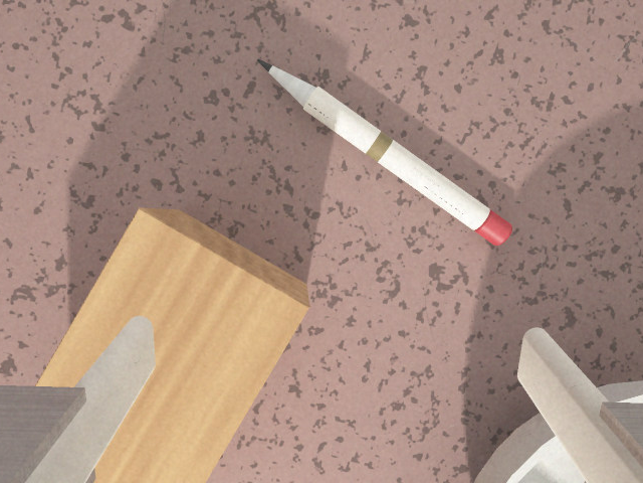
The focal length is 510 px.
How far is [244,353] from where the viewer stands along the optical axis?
15.9 centimetres

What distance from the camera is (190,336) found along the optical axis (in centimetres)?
15.8

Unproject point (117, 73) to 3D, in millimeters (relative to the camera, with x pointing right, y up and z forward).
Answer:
(-83, 68, 206)

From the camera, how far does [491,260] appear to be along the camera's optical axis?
21.7cm

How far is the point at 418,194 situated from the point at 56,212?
0.149m

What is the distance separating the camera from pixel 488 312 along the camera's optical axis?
8.57 inches

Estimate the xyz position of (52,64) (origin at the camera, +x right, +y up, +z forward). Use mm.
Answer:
(-108, 71, 204)

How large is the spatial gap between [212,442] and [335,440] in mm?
73

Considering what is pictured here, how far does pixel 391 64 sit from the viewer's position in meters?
0.211

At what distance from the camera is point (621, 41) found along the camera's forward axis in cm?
21.4

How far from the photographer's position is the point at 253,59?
208 mm

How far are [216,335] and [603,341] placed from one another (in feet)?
0.552

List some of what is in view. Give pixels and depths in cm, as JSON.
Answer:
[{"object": "pen", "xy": [394, 157], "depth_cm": 20.2}, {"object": "block", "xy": [198, 342], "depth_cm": 15.9}]

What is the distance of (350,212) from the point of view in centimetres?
21.3
